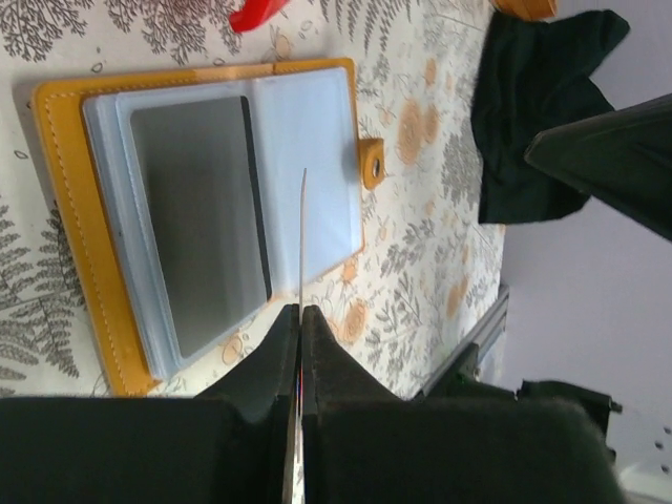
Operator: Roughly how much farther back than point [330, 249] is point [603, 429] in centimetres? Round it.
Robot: 18
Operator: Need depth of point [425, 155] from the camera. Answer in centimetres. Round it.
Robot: 36
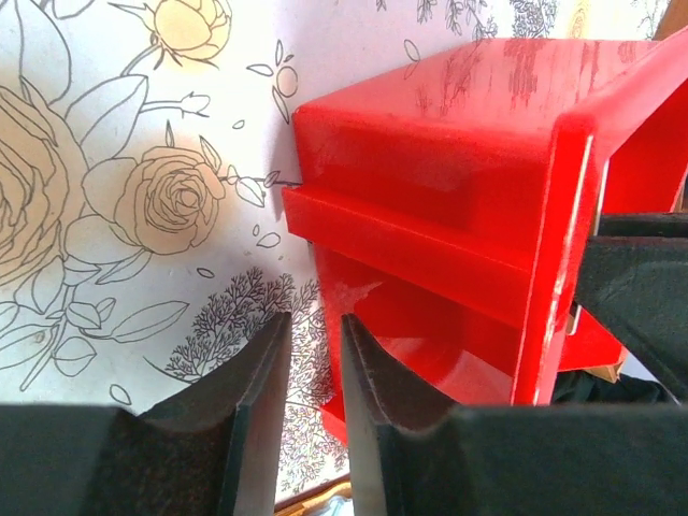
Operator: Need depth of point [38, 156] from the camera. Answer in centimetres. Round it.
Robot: 8
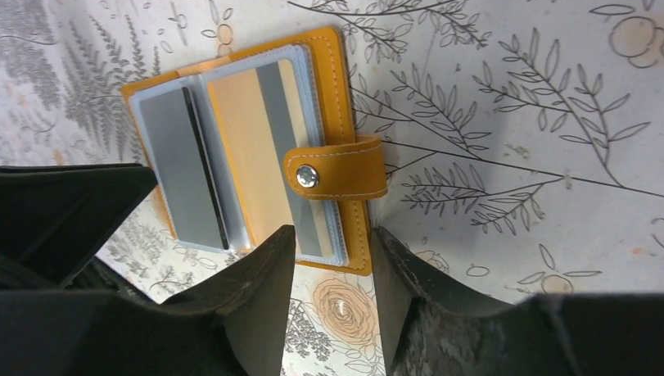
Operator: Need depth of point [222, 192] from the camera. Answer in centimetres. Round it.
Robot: 18
